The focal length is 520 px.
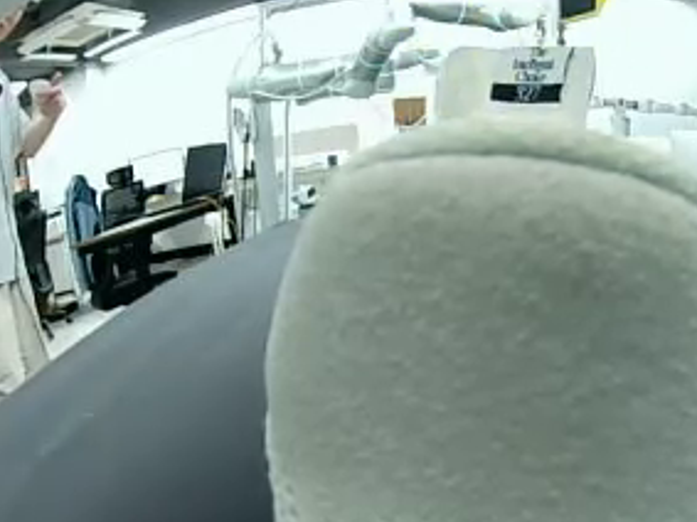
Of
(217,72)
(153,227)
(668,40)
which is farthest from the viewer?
(217,72)

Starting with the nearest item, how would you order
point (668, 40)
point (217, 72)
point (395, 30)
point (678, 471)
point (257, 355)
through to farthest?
point (678, 471) < point (257, 355) < point (395, 30) < point (668, 40) < point (217, 72)

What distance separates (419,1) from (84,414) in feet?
4.878

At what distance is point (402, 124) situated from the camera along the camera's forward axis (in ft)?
14.674

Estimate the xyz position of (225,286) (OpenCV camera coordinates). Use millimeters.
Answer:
(-133, 22, 547)

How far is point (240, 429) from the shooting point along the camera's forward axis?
0.798ft

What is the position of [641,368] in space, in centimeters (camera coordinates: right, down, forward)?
(3.1, 1.1, 4.8)

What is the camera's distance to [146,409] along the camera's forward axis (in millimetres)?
284

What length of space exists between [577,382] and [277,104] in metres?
2.204

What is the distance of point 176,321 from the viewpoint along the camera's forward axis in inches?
17.95

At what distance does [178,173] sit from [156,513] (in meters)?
5.311

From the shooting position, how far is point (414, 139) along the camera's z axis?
0.214 ft

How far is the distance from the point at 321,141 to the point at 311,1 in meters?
2.559

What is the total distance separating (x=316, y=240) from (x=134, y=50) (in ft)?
19.612

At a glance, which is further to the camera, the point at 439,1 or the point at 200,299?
the point at 439,1

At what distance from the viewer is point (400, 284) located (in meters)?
0.057

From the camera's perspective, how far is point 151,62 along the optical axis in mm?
4988

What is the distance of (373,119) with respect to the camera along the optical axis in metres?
4.665

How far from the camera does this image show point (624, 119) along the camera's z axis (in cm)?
347.3

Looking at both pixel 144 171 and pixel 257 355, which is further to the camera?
pixel 144 171

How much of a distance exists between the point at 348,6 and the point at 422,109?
53.21 inches

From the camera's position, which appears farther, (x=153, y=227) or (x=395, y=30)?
(x=153, y=227)

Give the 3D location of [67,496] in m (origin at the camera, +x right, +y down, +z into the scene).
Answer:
(-0.146, 0.098, 0.209)
